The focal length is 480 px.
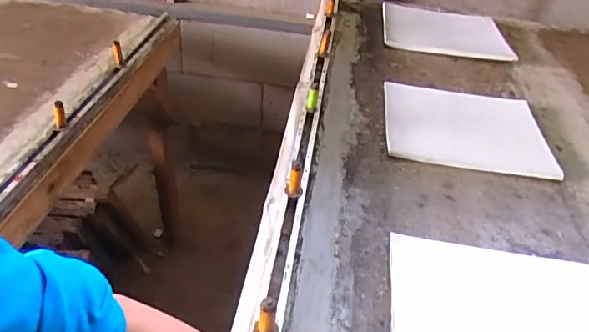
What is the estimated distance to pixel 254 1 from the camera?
1644 millimetres

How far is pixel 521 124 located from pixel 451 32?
0.328 m

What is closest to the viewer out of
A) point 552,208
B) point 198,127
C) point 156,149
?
point 552,208

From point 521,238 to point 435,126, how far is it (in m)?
0.240

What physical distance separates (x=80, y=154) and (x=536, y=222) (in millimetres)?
700

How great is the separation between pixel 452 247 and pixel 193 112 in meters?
1.361

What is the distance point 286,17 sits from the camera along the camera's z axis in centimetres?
155.9

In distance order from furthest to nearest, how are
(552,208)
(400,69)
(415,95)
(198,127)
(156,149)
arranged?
(198,127) > (156,149) > (400,69) > (415,95) > (552,208)

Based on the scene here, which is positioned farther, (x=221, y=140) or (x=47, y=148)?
(x=221, y=140)

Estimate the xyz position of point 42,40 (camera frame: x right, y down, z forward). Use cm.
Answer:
(-53.9, -26.9, 102.9)

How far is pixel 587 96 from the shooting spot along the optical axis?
90.4 cm

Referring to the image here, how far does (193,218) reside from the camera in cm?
198.5

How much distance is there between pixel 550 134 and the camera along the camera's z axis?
804 millimetres

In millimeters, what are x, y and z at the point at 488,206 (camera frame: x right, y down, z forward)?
(257, 54, 636)

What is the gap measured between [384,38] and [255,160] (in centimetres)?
93.5

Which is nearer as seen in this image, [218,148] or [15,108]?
[15,108]

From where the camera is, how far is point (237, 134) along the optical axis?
5.902 feet

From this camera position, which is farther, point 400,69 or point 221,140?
point 221,140

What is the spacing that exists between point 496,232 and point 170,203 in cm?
114.5

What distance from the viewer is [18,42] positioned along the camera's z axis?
39.41 inches

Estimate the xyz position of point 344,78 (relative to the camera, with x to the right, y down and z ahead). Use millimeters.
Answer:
(93, -160, 880)

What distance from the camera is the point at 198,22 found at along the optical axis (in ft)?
5.216

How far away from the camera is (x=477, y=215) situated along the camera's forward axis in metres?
0.621
